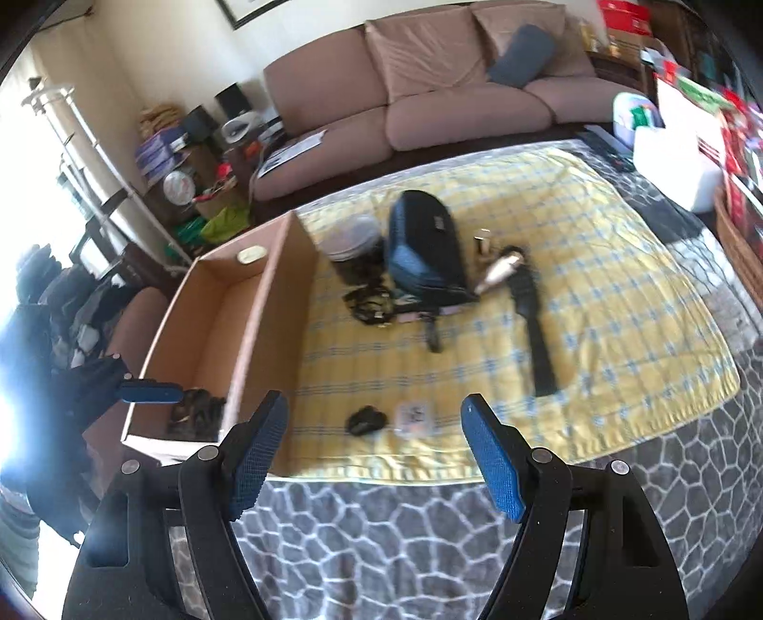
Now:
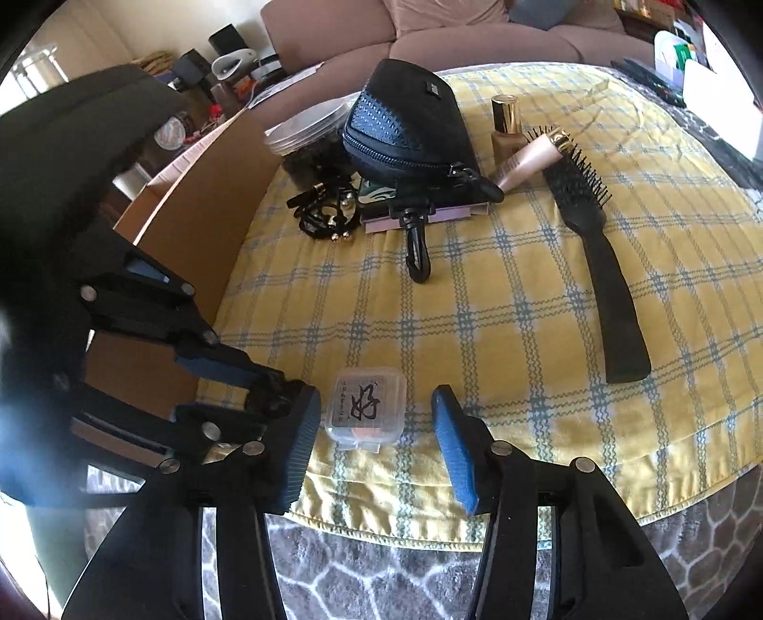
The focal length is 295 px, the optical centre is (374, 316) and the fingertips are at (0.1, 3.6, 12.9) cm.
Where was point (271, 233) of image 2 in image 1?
[329, 317]
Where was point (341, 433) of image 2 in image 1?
[402, 431]
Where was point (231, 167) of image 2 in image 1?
[294, 266]
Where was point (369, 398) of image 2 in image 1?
[418, 413]
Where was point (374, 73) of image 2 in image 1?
[402, 214]
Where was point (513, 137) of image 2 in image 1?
[487, 256]
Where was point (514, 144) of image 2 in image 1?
[487, 261]
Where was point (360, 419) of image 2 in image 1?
[415, 422]
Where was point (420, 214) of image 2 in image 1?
[433, 315]
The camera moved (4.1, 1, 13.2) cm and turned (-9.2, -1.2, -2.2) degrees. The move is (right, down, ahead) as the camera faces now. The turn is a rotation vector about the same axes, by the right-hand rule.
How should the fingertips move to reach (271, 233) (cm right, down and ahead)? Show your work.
Same point in image 1: (329, 317)
Lens distortion: too large to triangulate
Depth: about 23.2 cm
Right of the camera: about -8.8 cm
Down from the camera: about -7.0 cm
Offset = (right, down, depth) - fingertips = (-8.8, -7.0, 23.2) - (0.1, 3.6, 12.9) = (-8.9, -10.6, 10.3) cm
Is that point where the fingertips would close? no
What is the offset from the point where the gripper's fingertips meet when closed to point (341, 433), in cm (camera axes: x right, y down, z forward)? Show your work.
Same point in image 1: (402, 431)
Lens distortion: too large to triangulate
Depth: about 11.1 cm
Right of the camera: about -1.3 cm
Down from the camera: about 4.7 cm
Offset = (right, down, depth) - fingertips = (-1.3, 4.7, 11.1) - (0.1, 3.6, 12.9) = (-1.4, 1.1, -1.8) cm
Is that point where the fingertips would close? yes
